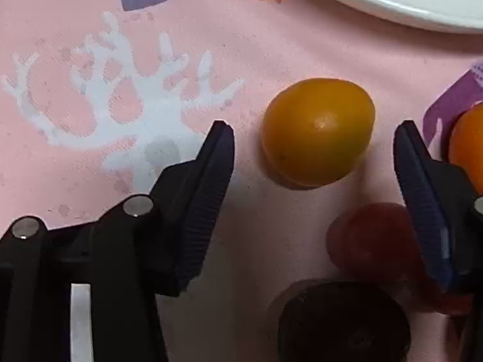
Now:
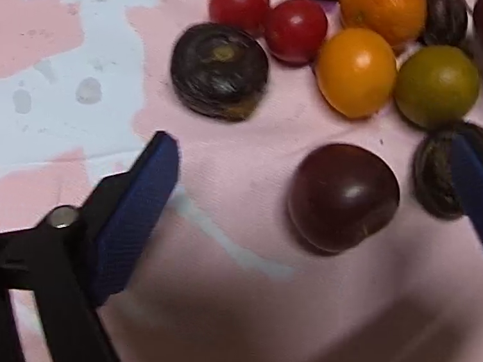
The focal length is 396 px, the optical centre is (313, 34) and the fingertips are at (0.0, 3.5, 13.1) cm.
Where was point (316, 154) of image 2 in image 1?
out of view
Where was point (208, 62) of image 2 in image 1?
[340, 355]
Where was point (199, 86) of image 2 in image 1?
out of view
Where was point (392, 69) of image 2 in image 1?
out of view
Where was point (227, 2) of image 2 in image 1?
[365, 249]
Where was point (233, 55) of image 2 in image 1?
[369, 343]
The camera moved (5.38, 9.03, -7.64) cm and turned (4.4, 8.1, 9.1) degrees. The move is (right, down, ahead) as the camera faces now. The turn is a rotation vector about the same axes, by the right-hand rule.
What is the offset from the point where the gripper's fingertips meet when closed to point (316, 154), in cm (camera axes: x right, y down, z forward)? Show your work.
Match in image 1: out of view, so can't triangulate
Depth ≈ 13.1 cm
Right of the camera = (x − centre x) × depth / focal length = (316 − 313) × 13.1 / 396 = 0.1 cm
Down from the camera = (y − centre y) × depth / focal length = (154 − 34) × 13.1 / 396 = 4.0 cm
From the fingertips = (right, down, depth) − fingertips = (0.1, 4.0, 13.1) − (0.0, 3.5, 13.1) = (0.1, 0.5, 0.0) cm
Between the fingers? yes
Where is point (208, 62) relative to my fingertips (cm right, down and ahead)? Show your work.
Match in image 1: (340, 355)
Lens distortion: too large to triangulate
Depth ≈ 15.8 cm
Right of the camera = (x − centre x) × depth / focal length = (208 − 313) × 15.8 / 396 = -4.2 cm
Down from the camera = (y − centre y) × depth / focal length = (62 − 34) × 15.8 / 396 = 1.1 cm
From the fingertips = (right, down, depth) − fingertips = (-4.2, 1.1, 15.8) − (0.0, 3.5, 13.1) = (-4.2, -2.4, 2.7) cm
Between the fingers? no
